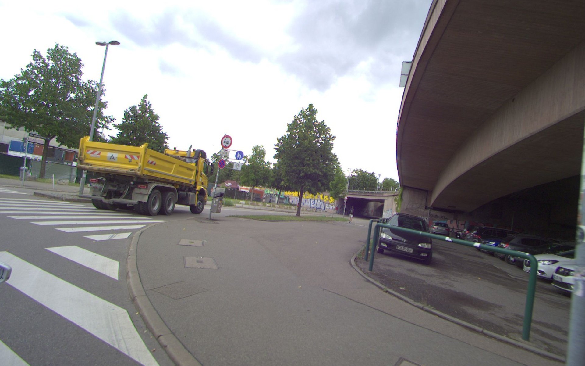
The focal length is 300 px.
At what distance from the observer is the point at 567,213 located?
29627mm

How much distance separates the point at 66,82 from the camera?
2535 centimetres

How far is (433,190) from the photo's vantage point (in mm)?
37534

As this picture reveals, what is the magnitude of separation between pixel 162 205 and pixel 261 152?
4049cm

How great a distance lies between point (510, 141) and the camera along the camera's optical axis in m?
12.0

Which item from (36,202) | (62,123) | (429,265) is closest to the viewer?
(429,265)

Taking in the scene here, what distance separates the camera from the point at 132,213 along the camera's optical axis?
41.2ft

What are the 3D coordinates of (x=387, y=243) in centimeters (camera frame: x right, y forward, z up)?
(286, 915, -152)

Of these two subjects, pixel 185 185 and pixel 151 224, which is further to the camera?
pixel 185 185

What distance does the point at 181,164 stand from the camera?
564 inches

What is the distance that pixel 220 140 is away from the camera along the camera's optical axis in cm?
1328

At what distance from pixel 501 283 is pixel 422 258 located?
2173mm

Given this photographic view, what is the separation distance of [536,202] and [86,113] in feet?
158

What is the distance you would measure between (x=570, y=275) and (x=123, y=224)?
13.2m

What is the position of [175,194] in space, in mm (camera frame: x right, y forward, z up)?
(-5605, 14246, -136)

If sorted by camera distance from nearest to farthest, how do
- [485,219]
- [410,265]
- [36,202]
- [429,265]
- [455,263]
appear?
[410,265], [429,265], [455,263], [36,202], [485,219]

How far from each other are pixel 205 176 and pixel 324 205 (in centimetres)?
6182

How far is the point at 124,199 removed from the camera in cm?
1221

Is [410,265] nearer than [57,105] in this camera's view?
Yes

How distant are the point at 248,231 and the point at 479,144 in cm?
1286

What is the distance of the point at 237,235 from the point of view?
29.9 feet

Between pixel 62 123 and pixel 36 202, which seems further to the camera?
pixel 62 123

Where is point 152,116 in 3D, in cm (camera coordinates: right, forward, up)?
(-1545, 3289, 782)
